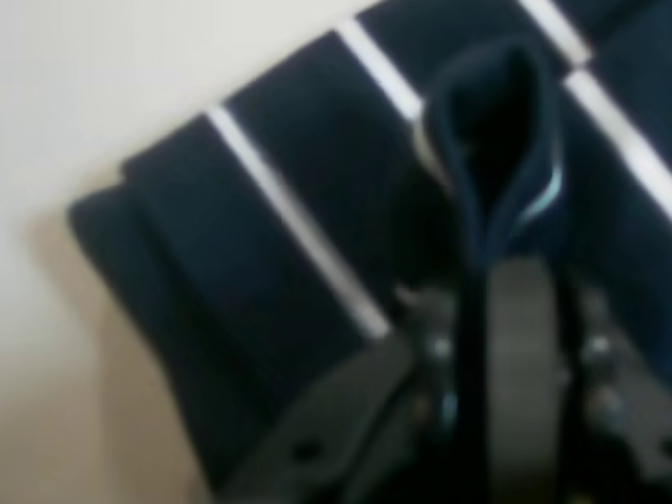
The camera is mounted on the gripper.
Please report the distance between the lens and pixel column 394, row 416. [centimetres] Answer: 9.5 cm
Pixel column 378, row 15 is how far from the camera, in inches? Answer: 6.1 in
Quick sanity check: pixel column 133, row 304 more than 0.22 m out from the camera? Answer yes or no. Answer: no
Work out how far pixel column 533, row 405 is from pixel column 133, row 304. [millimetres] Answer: 96 mm
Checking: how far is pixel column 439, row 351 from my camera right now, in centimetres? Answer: 10.3 cm
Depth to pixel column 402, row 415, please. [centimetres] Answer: 9.5 cm
